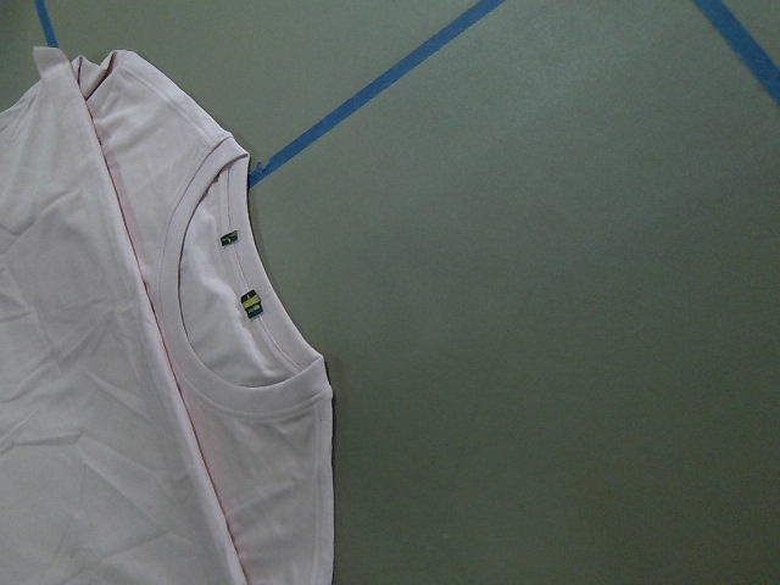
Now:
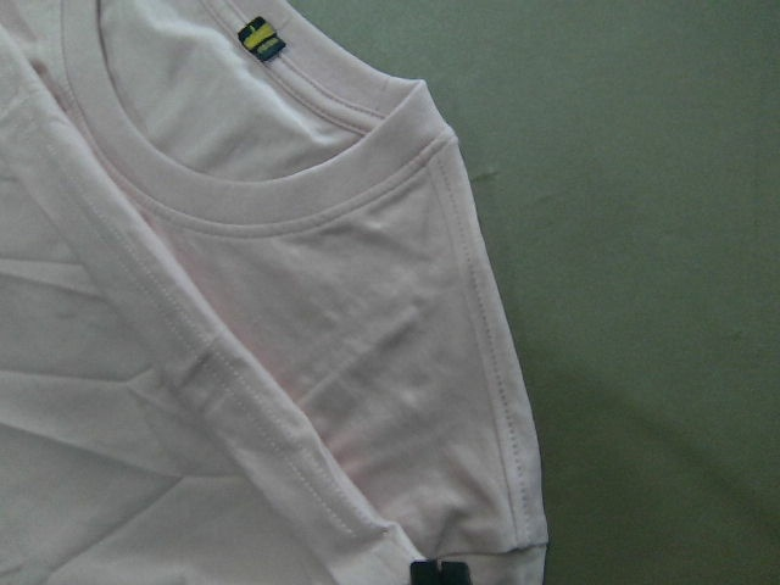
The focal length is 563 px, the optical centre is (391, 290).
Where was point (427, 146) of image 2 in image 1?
[314, 395]
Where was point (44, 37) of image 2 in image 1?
[152, 264]
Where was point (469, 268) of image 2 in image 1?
[321, 470]
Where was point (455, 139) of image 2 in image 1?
[329, 395]
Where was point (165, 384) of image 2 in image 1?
[169, 482]
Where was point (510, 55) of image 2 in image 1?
[370, 353]
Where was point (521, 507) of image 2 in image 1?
out of view
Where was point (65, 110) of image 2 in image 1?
[154, 312]
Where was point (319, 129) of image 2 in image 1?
[268, 366]
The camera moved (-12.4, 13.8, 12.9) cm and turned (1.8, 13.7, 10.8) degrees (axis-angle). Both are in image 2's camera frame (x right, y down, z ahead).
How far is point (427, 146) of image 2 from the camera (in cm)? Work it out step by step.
In image 1: (314, 395)
Lens distortion: small
Without the rotation = (314, 395) rotated by (-1.8, -13.7, -10.8) degrees = (194, 447)
Parallax in y = 447 - 146 = 301 px
Pixels from centre = 447 - 290 = 157 px
Depth = (focal length · move down - pixels from centre · move ahead) / parallax = (563 · 13.8 - 157 · 12.9) / 301 = (7769.4 - 2025.3) / 301 = 5744.1 / 301 = 19.1 cm
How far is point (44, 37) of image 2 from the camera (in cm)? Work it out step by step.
In image 1: (152, 264)
Lens distortion: small
Without the rotation = (152, 264) rotated by (-1.8, -13.7, -10.8) degrees = (-27, 345)
Parallax in y = 345 - 37 = 308 px
Pixels from centre = 345 - 290 = 55 px
Depth = (focal length · move down - pixels from centre · move ahead) / parallax = (563 · 13.8 - 55 · 12.9) / 308 = (7769.4 - 709.5) / 308 = 7059.9 / 308 = 22.9 cm
